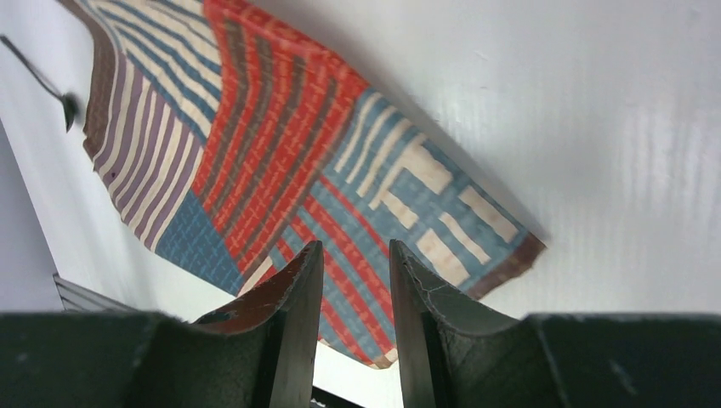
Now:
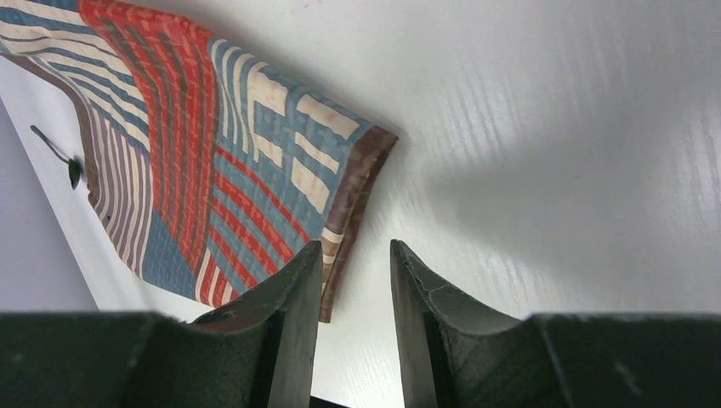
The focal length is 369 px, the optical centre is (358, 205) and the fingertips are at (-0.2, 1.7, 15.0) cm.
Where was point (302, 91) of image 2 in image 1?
[465, 179]
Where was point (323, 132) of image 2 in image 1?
[484, 228]
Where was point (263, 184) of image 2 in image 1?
[374, 232]
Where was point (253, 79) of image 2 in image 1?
[413, 151]
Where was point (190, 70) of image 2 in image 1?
[312, 95]
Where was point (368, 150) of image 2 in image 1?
[525, 257]
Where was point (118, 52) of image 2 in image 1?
[223, 46]
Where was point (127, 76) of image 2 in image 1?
[213, 63]
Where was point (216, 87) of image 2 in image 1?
[346, 126]
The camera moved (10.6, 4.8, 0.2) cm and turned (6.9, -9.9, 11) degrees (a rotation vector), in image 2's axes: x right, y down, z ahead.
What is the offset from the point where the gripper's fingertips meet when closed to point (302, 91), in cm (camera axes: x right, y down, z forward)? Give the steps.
In image 1: (465, 179)
Lens distortion: small
With the camera's turn undone = (465, 179) rotated by (-6.9, 9.9, -11) degrees = (534, 195)
Parallax in x = 534 - 302 = 232 px
Pixels from centre = 534 - 358 = 176 px
Depth = (focal length × move right - pixels from centre × move ahead) / parallax = (369 × 10.6 - 176 × 0.2) / 232 = (3911.4 - 35.2) / 232 = 3876.2 / 232 = 16.7 cm
Right of the camera = (x - centre x) × depth / focal length = (302 - 358) × 16.7 / 369 = -2.5 cm
Down from the camera = (y - centre y) × depth / focal length = (91 - 205) × 16.7 / 369 = -5.2 cm
From the fingertips = (right, down, depth) - fingertips = (-2.5, -5.2, 16.7) - (-0.2, 1.7, 15.0) = (-2.3, -6.9, 1.7) cm
Is that point where the fingertips would close? no
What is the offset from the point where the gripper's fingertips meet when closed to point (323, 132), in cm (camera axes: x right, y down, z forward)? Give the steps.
In image 1: (484, 228)
Lens distortion: small
With the camera's turn undone = (484, 228) rotated by (-6.9, 9.9, -11) degrees = (569, 243)
Parallax in x = 569 - 323 = 246 px
Pixels from centre = 569 - 358 = 211 px
Depth = (focal length × move right - pixels from centre × move ahead) / parallax = (369 × 10.6 - 211 × 0.2) / 246 = (3911.4 - 42.2) / 246 = 3869.2 / 246 = 15.7 cm
Right of the camera = (x - centre x) × depth / focal length = (323 - 358) × 15.7 / 369 = -1.5 cm
Down from the camera = (y - centre y) × depth / focal length = (132 - 205) × 15.7 / 369 = -3.1 cm
From the fingertips = (right, down, depth) - fingertips = (-1.5, -3.1, 15.7) - (-0.2, 1.7, 15.0) = (-1.3, -4.8, 0.7) cm
Is that point where the fingertips would close? no
